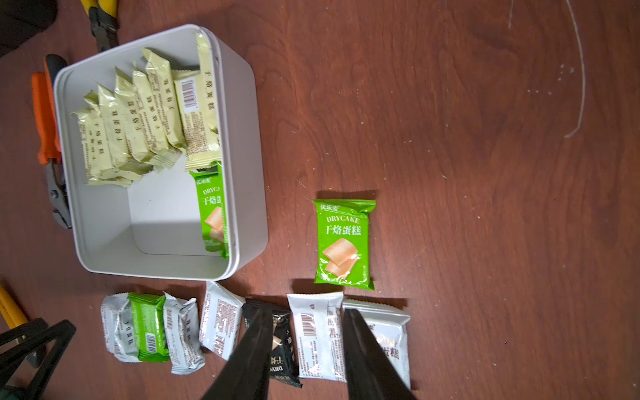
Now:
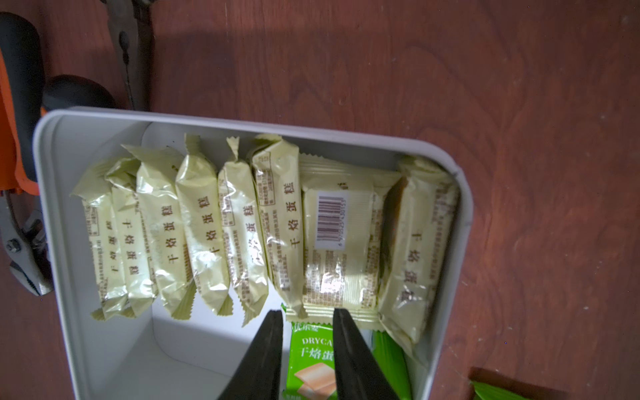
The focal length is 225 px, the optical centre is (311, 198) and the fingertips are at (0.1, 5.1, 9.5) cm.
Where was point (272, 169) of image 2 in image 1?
[156, 73]
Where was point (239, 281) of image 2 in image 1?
[151, 142]
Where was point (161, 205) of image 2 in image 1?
[111, 110]
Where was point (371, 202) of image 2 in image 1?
[204, 78]
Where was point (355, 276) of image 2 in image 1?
[208, 125]
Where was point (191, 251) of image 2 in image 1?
[126, 131]
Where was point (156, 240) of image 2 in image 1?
[110, 130]
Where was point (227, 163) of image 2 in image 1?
[133, 74]
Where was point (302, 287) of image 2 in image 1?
[184, 140]
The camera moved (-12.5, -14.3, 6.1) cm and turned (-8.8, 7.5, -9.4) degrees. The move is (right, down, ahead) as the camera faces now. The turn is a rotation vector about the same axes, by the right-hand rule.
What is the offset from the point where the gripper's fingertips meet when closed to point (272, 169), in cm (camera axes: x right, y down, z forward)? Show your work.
Match in image 1: (156, 73)
Lens distortion: small
With the camera's turn undone = (156, 73) rotated by (8.8, -7.5, 9.4) degrees = (116, -29)
Parallax in y = -29 − 169 = -198 px
Pixels from centre = -29 − 198 = -227 px
Depth = (focal length × move down − pixels from centre × move ahead) ÷ parallax = (225 × (-14.3) − (-227) × 6.1) ÷ (-198) = (-3217.5 − (-1384.7)) ÷ (-198) = -1832.8 ÷ (-198) = 9.3 cm
Right of the camera = (x − centre x) × depth ÷ focal length = (272 − 311) × 9.3 ÷ 225 = -1.6 cm
Down from the camera = (y − centre y) × depth ÷ focal length = (169 − 198) × 9.3 ÷ 225 = -1.2 cm
From the fingertips = (right, down, depth) − fingertips = (-1.6, -1.2, 9.3) − (0.1, 5.1, 9.5) = (-1.7, -6.3, -0.2) cm
Between the fingers? no
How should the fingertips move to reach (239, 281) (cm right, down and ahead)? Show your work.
Match in image 1: (151, 142)
Lens distortion: small
With the camera's turn undone = (151, 142) rotated by (8.8, -7.5, 9.4) degrees = (106, 61)
Parallax in y = 61 − 281 = -220 px
Pixels from centre = 61 − 198 = -137 px
Depth = (focal length × move down − pixels from centre × move ahead) ÷ parallax = (225 × (-14.3) − (-137) × 6.1) ÷ (-220) = (-3217.5 − (-835.7)) ÷ (-220) = -2381.8 ÷ (-220) = 10.8 cm
Right of the camera ≈ -3.5 cm
Down from the camera ≈ 3.7 cm
From the fingertips = (right, down, depth) − fingertips = (-3.5, 3.7, 10.8) − (0.1, 5.1, 9.5) = (-3.6, -1.4, 1.3) cm
Between the fingers? no
